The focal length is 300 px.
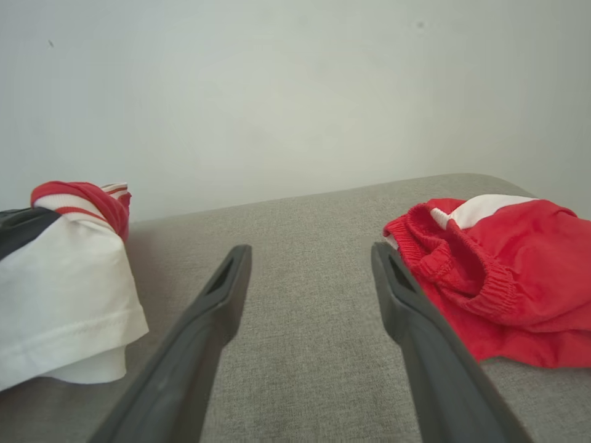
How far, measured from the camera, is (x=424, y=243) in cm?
22.3

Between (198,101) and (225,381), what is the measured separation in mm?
450

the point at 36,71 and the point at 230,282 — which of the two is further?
the point at 36,71

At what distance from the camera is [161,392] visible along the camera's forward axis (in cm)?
6.0

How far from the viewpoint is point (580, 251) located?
18.9 cm

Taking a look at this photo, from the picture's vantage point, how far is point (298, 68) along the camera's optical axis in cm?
49.3

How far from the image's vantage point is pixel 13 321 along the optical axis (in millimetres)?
156

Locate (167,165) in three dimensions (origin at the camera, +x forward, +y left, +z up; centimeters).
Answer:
(55.1, 22.1, 9.6)

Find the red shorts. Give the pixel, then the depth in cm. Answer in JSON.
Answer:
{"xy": [530, 270], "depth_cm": 18.3}

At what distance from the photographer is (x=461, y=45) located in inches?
18.90

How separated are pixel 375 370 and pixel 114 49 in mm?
556

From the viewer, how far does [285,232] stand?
324 millimetres

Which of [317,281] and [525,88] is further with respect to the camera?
[525,88]

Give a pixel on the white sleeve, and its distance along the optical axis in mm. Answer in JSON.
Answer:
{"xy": [45, 296], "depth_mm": 157}

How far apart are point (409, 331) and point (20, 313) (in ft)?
0.615

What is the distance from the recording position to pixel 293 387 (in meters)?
0.175

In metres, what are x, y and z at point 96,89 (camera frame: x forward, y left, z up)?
(0.500, 0.306, 0.203)

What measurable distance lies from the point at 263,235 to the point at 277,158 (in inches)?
10.13

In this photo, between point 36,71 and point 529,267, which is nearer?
point 529,267
